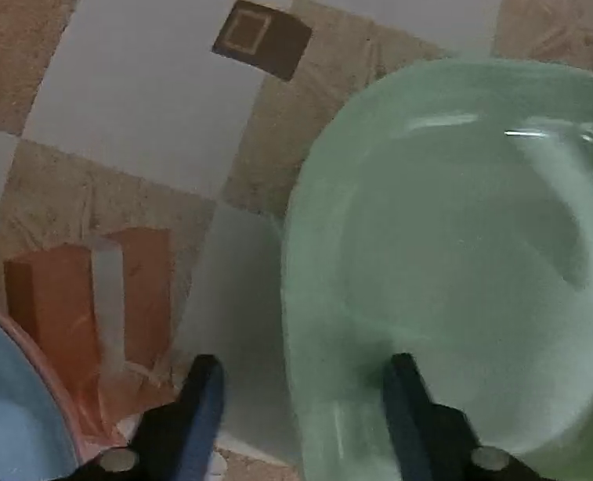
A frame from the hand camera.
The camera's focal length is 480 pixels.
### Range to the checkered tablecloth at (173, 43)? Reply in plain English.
The camera's distance to the checkered tablecloth at (173, 43) comes out to 4.9 inches.

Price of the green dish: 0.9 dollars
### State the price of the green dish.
0.9 dollars

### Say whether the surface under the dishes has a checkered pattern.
Yes, the surface has a checkered pattern.

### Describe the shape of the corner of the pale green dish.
The corner of the pale green dish is rounded.

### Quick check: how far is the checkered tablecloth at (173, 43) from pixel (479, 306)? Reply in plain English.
In the real scene, the checkered tablecloth at (173, 43) and pixel (479, 306) are separated by 4.5 inches, point to point.

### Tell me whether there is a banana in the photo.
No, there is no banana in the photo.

